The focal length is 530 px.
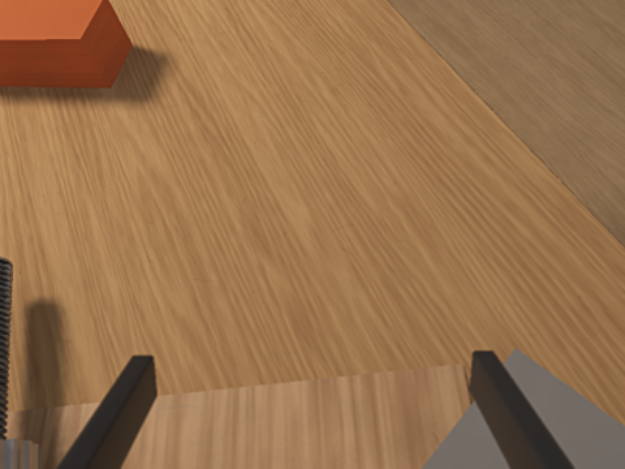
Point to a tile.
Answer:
(564, 420)

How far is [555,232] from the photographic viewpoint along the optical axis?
229 mm

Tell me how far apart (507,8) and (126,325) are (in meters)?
1.574

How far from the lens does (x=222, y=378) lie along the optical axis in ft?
0.718

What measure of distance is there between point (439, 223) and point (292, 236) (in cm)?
6.8

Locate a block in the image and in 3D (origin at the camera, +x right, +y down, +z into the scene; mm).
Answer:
[37,43], at (-154, -107, 302)

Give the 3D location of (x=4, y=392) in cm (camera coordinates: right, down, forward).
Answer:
(-11.9, 6.1, 20.9)

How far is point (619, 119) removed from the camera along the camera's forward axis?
1.247 meters

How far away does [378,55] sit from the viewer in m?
0.304

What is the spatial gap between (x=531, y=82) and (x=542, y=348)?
1309 millimetres

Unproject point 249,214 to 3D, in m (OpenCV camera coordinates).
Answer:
(-0.031, -0.010, 0.259)

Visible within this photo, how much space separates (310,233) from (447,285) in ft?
0.219

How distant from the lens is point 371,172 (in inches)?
10.28

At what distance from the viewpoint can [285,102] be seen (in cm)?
29.5

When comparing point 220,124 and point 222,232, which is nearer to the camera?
point 222,232

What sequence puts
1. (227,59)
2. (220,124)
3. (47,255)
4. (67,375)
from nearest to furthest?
(67,375), (47,255), (220,124), (227,59)

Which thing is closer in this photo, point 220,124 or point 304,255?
point 304,255

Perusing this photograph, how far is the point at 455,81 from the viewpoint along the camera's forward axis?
0.284 metres

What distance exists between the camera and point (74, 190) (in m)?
0.285
